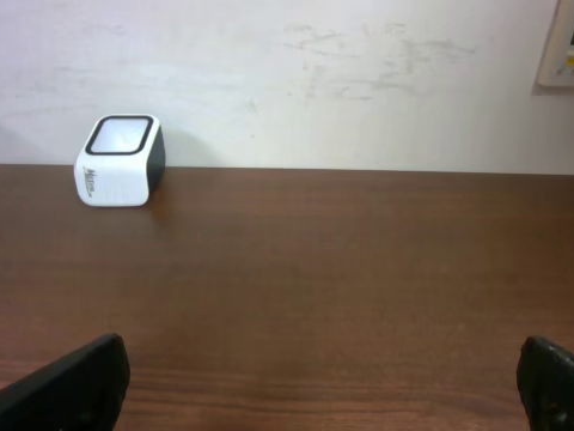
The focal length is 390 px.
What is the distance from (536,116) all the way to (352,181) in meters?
0.304

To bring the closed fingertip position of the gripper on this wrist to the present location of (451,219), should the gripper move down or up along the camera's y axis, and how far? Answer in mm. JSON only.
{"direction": "up", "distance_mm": 29}

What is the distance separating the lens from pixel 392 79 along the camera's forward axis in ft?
1.832

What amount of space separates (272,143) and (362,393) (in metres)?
0.426

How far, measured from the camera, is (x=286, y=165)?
2.081 ft

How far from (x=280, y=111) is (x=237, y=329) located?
0.363m

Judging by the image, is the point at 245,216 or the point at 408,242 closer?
the point at 408,242

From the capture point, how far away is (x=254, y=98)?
0.585 metres

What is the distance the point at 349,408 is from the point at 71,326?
243 millimetres

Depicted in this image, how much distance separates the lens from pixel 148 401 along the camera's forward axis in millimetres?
278

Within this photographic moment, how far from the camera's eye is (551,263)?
401 mm

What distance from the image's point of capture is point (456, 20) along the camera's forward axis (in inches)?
20.30

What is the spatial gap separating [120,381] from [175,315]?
0.267 metres

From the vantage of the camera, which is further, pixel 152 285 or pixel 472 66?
pixel 472 66

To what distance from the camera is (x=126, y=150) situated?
1.710 ft

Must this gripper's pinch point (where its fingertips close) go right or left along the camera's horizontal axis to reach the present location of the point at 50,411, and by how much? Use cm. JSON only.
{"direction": "left", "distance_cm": 5.0}

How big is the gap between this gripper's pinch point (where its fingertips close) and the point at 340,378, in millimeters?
214

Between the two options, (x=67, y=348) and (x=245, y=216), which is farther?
(x=245, y=216)

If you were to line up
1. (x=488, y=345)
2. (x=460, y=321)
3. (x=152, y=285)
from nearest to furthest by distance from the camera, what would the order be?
(x=488, y=345) < (x=460, y=321) < (x=152, y=285)

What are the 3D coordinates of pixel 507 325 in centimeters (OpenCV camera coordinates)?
(19.5, 9.7, 32.7)

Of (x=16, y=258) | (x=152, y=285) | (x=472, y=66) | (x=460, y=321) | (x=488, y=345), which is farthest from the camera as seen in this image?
(x=472, y=66)

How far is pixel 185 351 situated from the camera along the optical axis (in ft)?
1.037

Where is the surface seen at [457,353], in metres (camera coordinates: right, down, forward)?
(0.138, 0.112, 0.302)

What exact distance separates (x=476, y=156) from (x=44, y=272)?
1.984ft

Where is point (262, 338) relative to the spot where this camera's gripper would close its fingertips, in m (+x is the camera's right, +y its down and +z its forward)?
(-0.027, 0.067, 0.231)

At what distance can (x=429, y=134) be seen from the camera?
593mm

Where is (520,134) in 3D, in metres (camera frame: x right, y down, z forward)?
(0.371, -0.128, 0.583)
